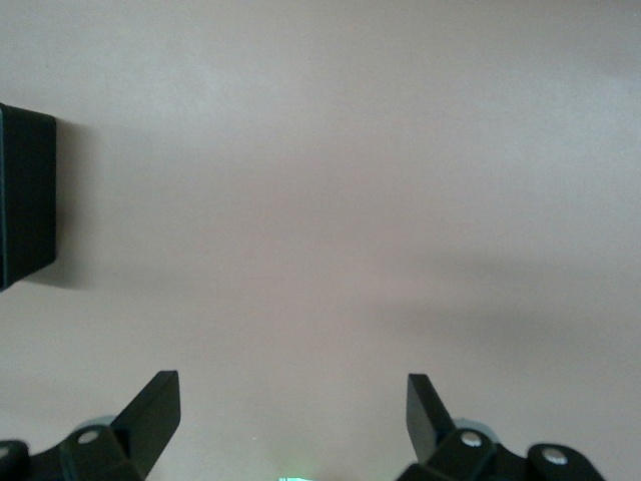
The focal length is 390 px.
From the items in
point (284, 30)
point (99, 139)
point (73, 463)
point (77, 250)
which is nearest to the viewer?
point (73, 463)

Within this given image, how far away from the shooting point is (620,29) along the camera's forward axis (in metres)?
0.491

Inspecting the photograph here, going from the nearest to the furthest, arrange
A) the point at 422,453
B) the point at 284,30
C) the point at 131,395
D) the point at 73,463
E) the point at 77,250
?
the point at 73,463, the point at 422,453, the point at 284,30, the point at 77,250, the point at 131,395

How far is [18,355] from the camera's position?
64.0cm

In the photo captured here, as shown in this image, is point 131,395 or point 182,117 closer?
point 182,117

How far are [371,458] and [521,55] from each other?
0.652 m

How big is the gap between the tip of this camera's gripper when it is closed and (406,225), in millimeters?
426

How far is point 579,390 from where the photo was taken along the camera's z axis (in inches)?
23.74

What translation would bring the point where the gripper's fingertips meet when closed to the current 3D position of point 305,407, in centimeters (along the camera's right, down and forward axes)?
(-1.7, 21.2, 47.1)

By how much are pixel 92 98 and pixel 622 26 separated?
71.2 cm

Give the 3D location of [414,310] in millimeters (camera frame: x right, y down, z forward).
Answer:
(138, 103, 587)

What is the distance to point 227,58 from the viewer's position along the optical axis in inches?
20.56

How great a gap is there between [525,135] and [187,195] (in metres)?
0.482

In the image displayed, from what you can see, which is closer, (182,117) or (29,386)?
(182,117)

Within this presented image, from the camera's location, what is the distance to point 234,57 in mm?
522

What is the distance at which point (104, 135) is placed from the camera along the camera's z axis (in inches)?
21.78

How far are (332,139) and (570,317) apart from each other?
44.3 cm

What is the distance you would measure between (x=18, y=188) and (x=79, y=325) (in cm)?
24.1

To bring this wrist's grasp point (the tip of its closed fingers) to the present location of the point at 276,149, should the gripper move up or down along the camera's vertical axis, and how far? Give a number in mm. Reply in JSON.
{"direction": "up", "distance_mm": 190}

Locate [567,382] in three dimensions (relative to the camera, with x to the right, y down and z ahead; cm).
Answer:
(38.3, 22.0, 60.1)

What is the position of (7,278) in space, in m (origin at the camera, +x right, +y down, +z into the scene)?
(-0.410, 0.047, 0.498)

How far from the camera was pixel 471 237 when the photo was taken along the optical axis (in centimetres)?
55.9

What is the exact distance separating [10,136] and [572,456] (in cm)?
60.3

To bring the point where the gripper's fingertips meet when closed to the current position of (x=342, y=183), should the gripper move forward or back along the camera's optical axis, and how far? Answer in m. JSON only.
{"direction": "forward", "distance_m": 0.388}

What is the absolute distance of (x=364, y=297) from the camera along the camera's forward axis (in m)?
0.587

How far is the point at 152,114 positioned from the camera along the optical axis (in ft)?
1.783
